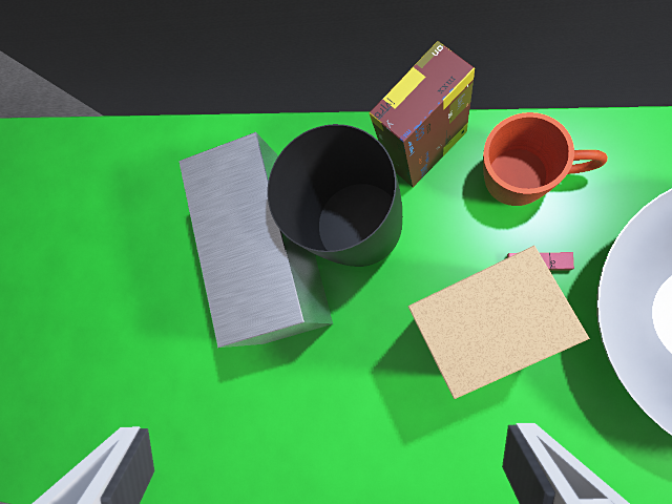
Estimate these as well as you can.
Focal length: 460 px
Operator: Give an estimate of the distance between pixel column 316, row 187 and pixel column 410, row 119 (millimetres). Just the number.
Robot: 144
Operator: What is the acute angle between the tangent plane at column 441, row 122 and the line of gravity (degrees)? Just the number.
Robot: 0
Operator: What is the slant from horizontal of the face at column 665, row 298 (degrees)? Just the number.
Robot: 0
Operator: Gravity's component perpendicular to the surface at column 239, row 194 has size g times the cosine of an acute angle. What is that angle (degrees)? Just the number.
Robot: 0
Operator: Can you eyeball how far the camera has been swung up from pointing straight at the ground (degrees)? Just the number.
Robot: 16
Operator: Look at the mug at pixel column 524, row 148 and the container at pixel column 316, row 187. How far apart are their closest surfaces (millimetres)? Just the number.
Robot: 86
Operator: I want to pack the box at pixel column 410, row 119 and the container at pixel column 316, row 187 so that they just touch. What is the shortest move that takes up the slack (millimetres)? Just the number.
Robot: 16
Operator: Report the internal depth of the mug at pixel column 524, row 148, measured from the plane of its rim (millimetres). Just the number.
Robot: 68
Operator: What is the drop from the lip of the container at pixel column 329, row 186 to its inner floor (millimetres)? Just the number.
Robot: 148
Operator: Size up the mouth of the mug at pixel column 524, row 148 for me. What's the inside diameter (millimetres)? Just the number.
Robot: 72
